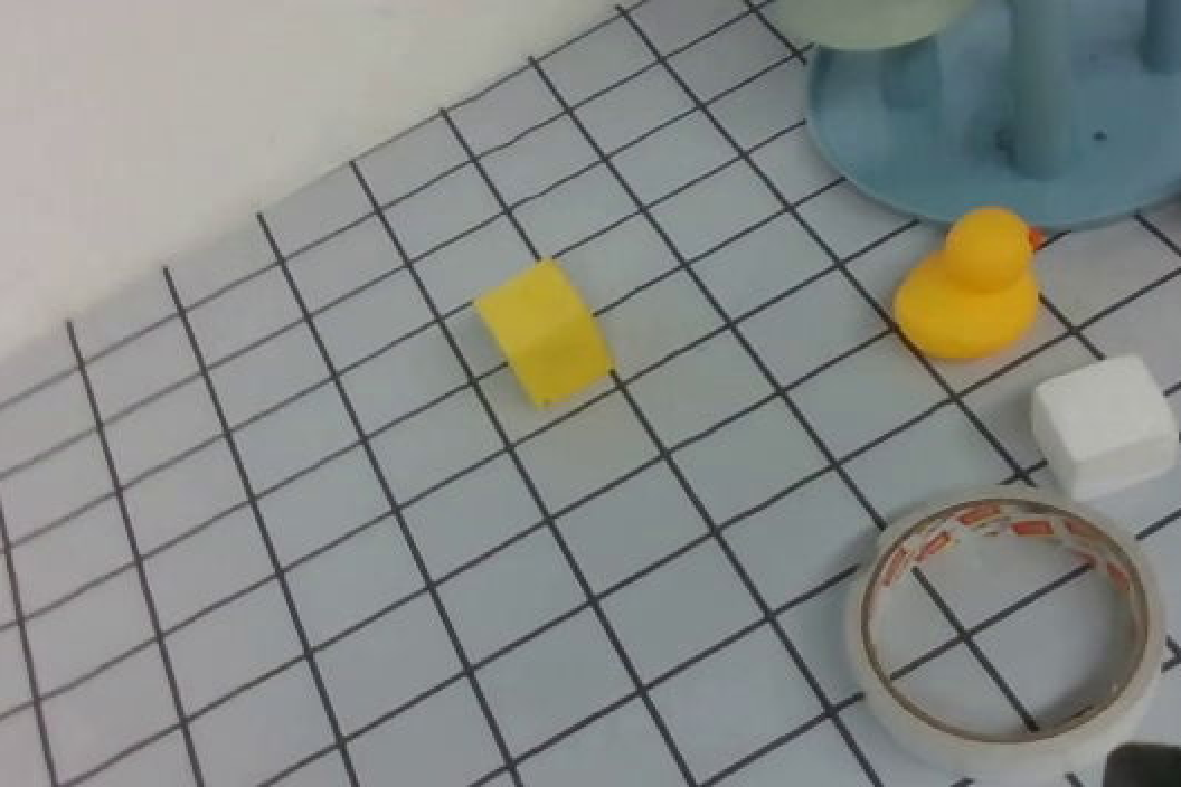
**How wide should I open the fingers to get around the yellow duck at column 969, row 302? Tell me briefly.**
56 millimeters wide.

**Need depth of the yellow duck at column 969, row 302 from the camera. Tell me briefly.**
Somewhere near 476 millimeters.

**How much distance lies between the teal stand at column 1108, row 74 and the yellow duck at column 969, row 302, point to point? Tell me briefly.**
About 149 millimeters, straight-line.

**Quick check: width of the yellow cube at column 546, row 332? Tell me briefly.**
Somewhere near 34 millimeters.

